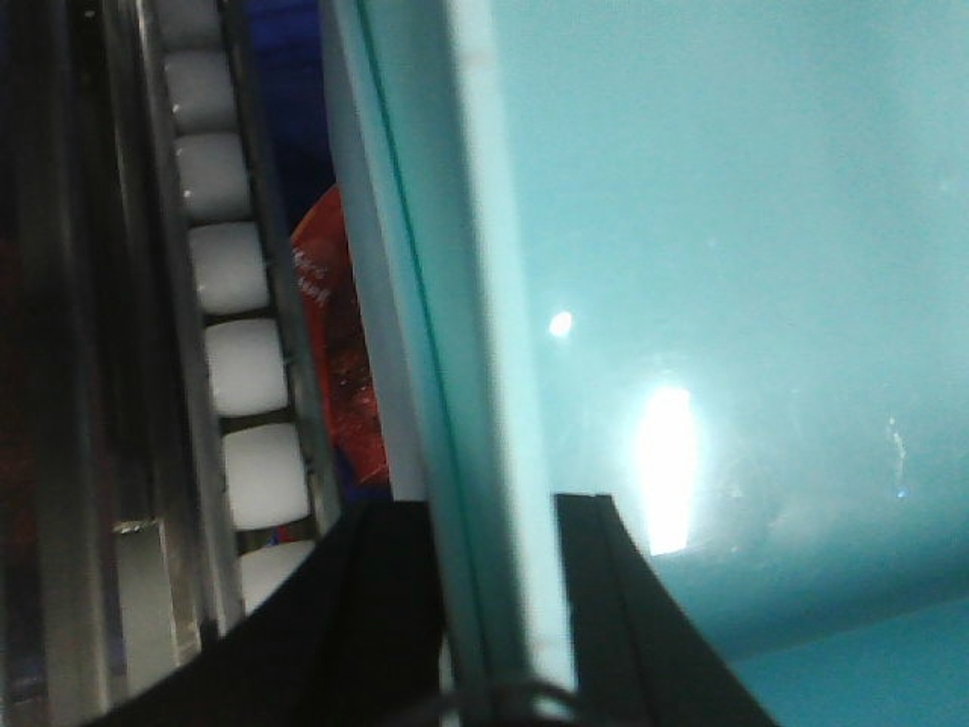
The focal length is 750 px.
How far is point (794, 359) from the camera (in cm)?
19.6
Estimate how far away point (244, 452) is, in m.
0.247
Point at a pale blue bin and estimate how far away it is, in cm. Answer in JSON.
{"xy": [727, 303], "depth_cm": 18.8}
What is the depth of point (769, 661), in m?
0.200
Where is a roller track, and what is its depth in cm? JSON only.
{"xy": [244, 365], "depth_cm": 25.5}
